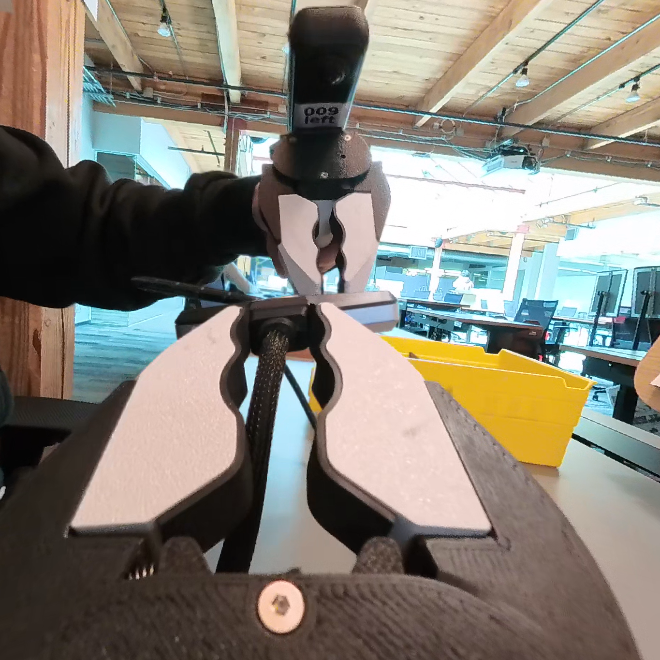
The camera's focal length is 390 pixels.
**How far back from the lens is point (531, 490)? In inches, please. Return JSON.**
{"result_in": 2.9}

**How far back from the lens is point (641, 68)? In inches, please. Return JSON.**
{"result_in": 177.9}

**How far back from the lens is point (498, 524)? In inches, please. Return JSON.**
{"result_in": 2.6}

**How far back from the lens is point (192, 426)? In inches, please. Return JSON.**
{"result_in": 3.1}

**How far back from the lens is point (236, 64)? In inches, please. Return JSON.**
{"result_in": 166.7}

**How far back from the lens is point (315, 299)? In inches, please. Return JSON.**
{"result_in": 6.1}

